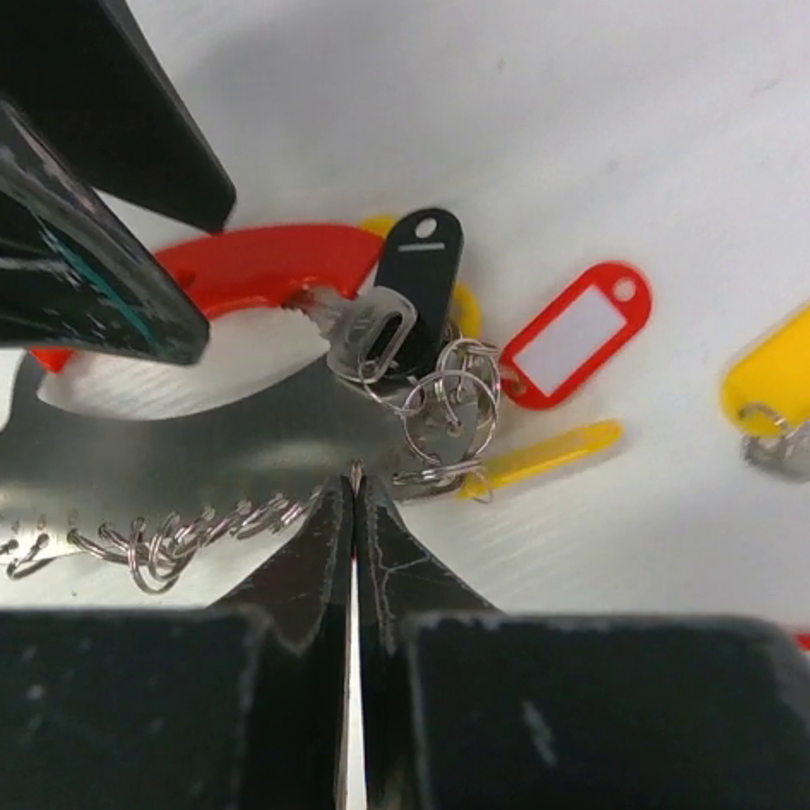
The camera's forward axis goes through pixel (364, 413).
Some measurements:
so where's the red key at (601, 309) relative to the camera? x, y, z please, in m, axes x forward, y right, z up.
Answer: (0.184, 0.065, 0.029)
